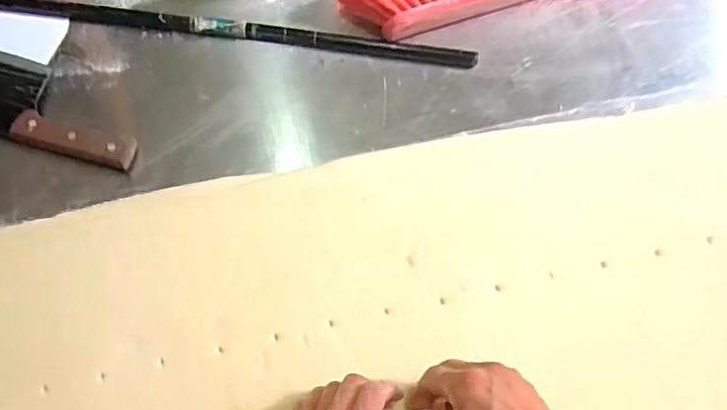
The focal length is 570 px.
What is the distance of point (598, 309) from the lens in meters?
0.52

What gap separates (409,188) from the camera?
0.54 m

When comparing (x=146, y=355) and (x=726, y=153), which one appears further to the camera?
(x=726, y=153)

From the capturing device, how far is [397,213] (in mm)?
530

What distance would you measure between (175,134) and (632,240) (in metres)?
0.44

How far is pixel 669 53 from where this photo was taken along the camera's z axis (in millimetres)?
648

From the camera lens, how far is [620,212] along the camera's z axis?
0.55 metres

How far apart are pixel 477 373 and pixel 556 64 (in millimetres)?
373

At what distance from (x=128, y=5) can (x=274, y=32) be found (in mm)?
163

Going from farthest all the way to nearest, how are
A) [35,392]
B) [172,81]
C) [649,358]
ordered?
[172,81], [649,358], [35,392]

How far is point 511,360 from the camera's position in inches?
19.29

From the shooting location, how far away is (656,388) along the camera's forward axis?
49.1 cm

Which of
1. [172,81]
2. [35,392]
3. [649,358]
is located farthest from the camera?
[172,81]

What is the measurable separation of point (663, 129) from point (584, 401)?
281mm

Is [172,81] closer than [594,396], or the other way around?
[594,396]

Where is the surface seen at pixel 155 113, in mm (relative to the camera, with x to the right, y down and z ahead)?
(-209, -91, 560)

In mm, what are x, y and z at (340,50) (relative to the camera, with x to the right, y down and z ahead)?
(-26, -158, 604)

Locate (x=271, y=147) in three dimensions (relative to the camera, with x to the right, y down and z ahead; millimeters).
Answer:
(-94, -57, 569)

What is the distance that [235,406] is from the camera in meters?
0.45

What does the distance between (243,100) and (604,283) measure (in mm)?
383

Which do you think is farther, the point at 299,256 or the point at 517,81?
the point at 517,81

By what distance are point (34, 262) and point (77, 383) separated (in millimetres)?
121

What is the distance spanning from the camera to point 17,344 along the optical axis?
45.5cm
